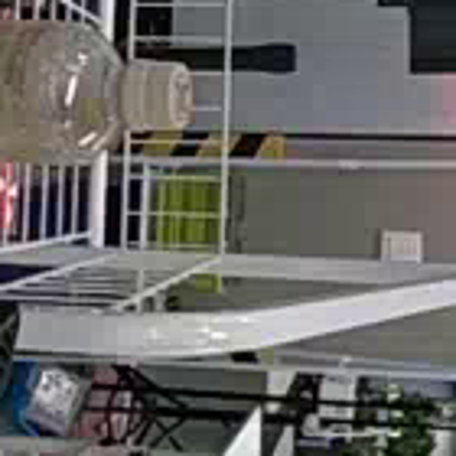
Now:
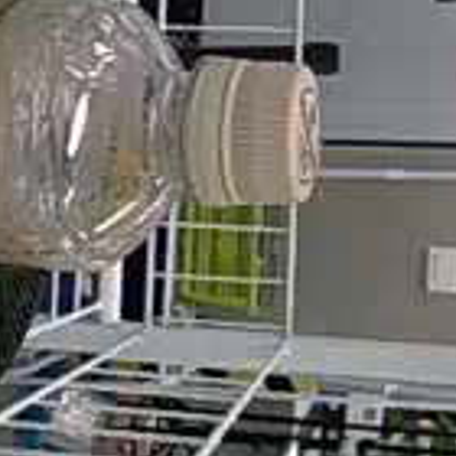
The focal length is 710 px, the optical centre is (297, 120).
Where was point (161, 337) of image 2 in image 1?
[133, 255]
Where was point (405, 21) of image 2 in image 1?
[352, 24]
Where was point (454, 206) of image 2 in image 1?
[405, 193]
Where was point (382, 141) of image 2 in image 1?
[340, 134]
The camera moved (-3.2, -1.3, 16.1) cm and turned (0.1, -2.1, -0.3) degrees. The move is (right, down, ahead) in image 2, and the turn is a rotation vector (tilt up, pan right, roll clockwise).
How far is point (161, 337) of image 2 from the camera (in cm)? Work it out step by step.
Same point in image 1: (133, 255)
Lens distortion: small
With the camera's turn undone = (133, 255) rotated by (-0.1, 2.1, 0.3) degrees = (159, 254)
Disparity in y = 254 - 337 = -83 px
Pixels from centre = 254 - 120 = 134 px
Depth = (focal length * move down - pixels from centre * move ahead) / disparity = (710 * (-1.3) - 134 * 16.1) / (-83) = (-923 - 2157.4) / (-83) = -3080.4 / (-83) = 37.1 cm
